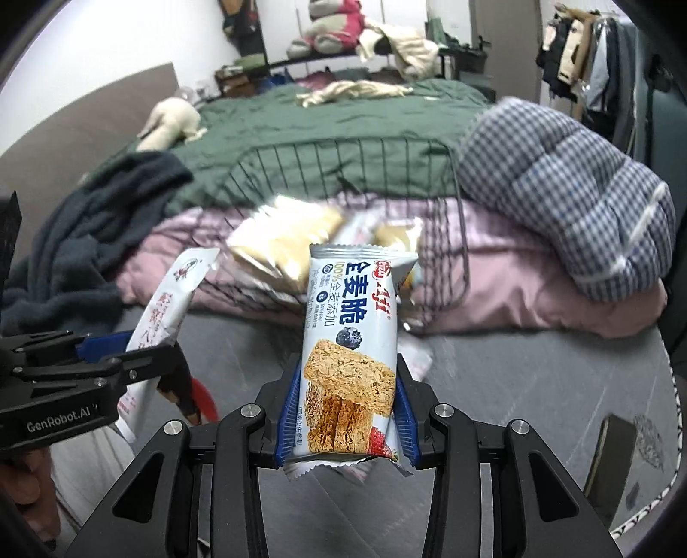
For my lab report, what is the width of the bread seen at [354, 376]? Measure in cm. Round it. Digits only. 2
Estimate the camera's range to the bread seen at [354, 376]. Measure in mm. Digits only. 97
